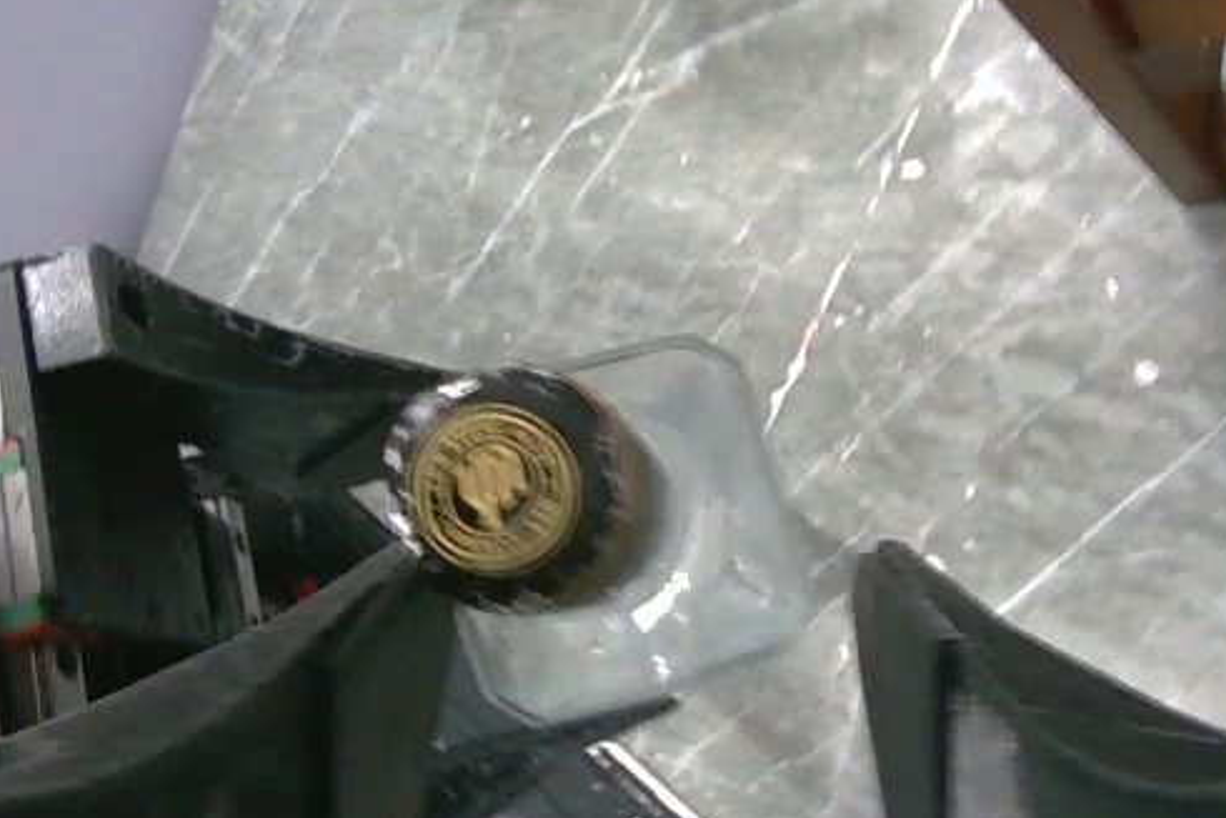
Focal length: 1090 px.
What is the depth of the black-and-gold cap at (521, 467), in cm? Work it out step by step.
Physical span ~ 2.7 cm
Edges: (507, 368), (541, 608)
Span in pixels = sqrt((541 - 507)**2 + (608 - 368)**2) = 242 px
Depth = focal length * physical span / span in pixels = 1090 * 2.7 / 242 = 12.2 cm
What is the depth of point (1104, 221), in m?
0.351
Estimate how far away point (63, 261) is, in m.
0.171
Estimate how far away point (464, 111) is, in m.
0.541
